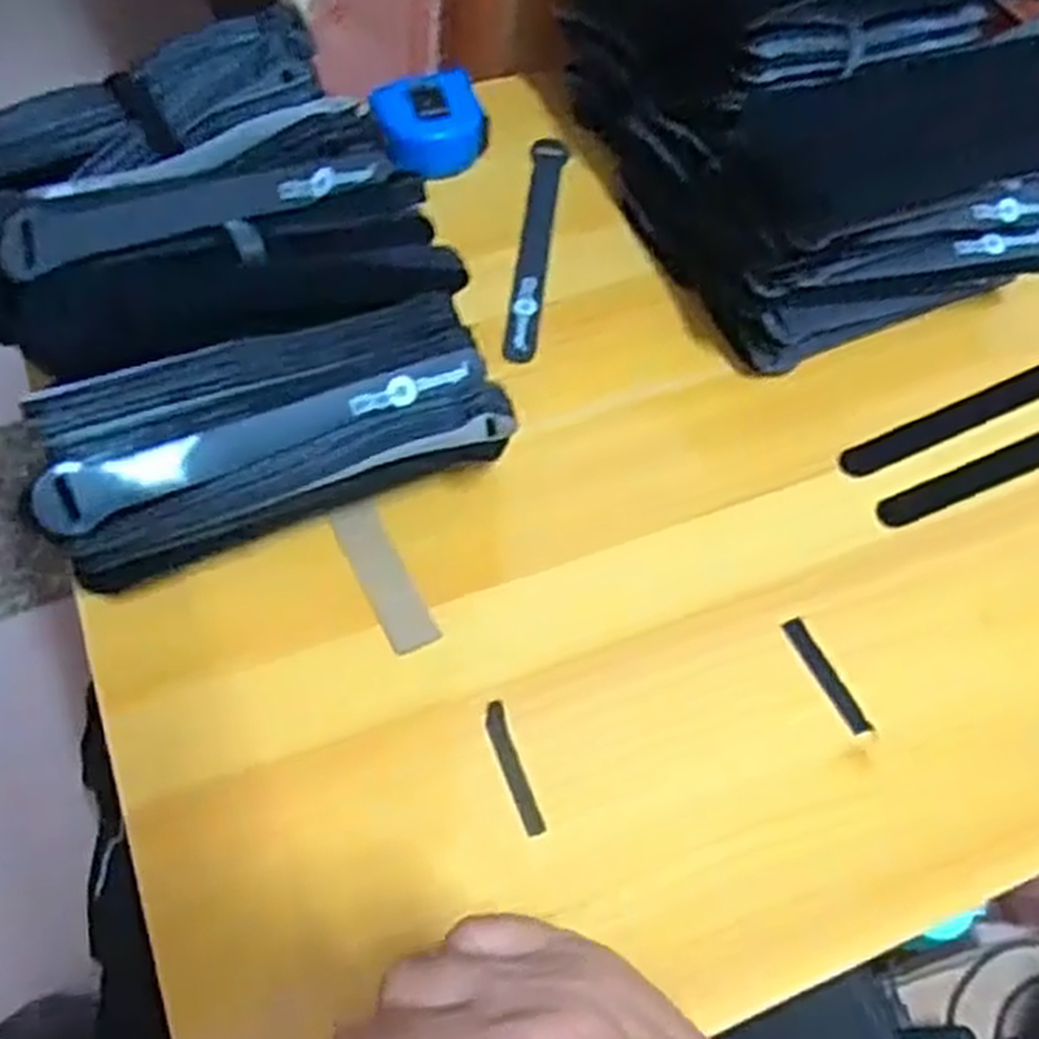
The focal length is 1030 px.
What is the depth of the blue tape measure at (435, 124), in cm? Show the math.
Endpoints: (412, 76), (455, 176)
Real span ≈ 7.0 cm
Span in pixels = √((455 - 412)² + (176 - 76)²) = 109 px
Depth = focal length · real span / span in pixels = 1030 · 7.0 / 109 = 66.1 cm
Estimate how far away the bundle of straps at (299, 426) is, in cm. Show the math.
Endpoints: (24, 507), (477, 348)
Real span ≈ 21.9 cm
Span in pixels = √((477 - 24)² + (507 - 348)²) = 480 px
Depth = focal length · real span / span in pixels = 1030 · 21.9 / 480 = 47.0 cm
